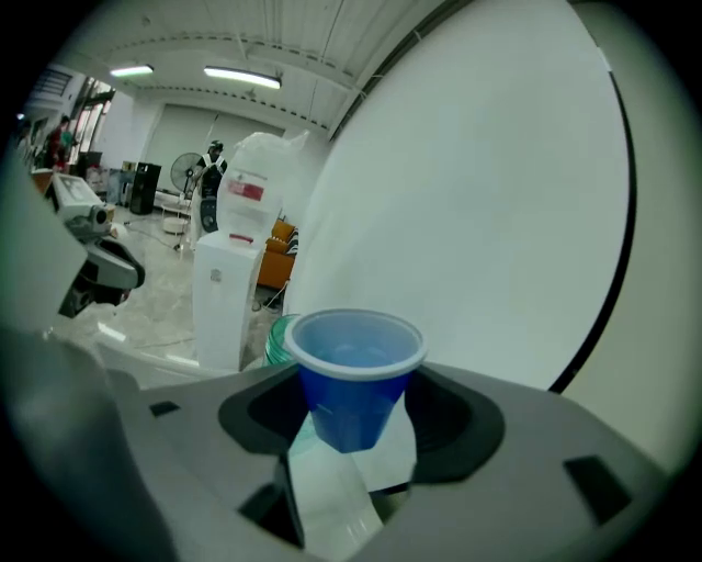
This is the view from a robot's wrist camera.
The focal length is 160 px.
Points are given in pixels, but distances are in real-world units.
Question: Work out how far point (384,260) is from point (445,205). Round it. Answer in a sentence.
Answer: The Euclidean distance from point (384,260) to point (445,205) measures 5 in.

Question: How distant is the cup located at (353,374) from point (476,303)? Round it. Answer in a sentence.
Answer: In the real scene, point (476,303) and the cup located at (353,374) are separated by 5 in, point to point.

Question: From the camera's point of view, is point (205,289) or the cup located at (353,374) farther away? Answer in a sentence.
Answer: Checking the cup located at (353,374) against point (205,289), the farther from the camera turns out to be point (205,289).

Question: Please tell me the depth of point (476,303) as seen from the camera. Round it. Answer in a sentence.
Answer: In camera coordinates, point (476,303) has a depth of 5 in.

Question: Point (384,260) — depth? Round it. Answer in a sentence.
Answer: Measured from the camera, point (384,260) is 11 in away.

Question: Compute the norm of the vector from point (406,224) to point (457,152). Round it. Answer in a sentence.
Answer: Going straight from point (406,224) to point (457,152) covers 5 in.

